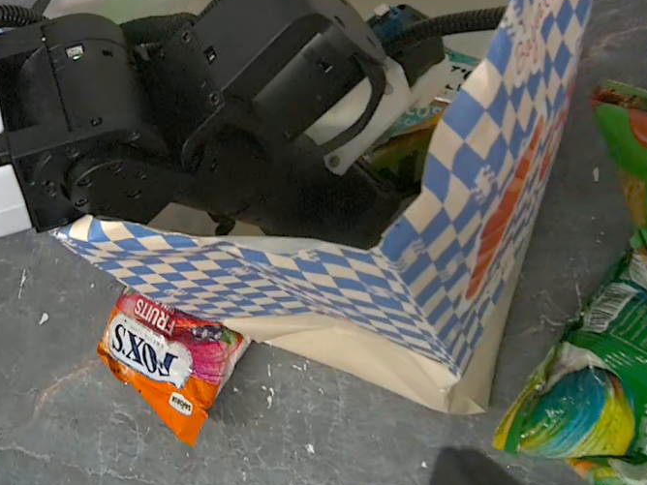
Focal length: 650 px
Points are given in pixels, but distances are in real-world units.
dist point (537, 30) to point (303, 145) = 6.7 in
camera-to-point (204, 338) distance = 19.1 in
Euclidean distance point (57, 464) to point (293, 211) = 12.3 in
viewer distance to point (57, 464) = 20.8 in
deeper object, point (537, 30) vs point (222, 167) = Point (222, 167)
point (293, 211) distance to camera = 14.6 in
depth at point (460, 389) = 17.4 in
